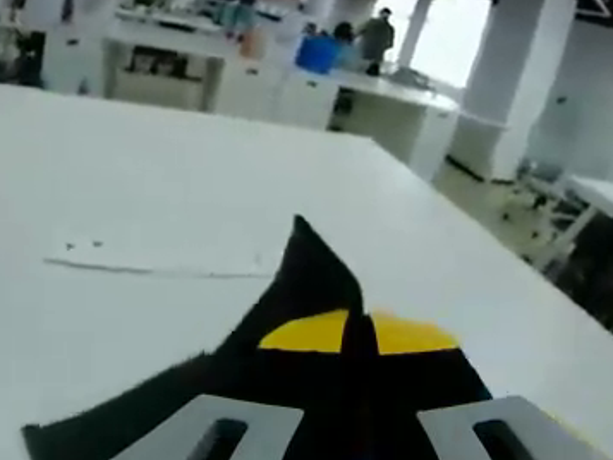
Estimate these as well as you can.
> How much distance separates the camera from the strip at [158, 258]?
39.2 cm.
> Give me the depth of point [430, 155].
294.3 cm.
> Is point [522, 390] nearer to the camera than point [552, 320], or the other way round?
Point [522, 390].
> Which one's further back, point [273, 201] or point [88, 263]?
Point [273, 201].
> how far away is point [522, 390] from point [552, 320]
17.9 cm.
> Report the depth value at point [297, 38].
213.4 cm.
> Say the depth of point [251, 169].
66.6 cm.
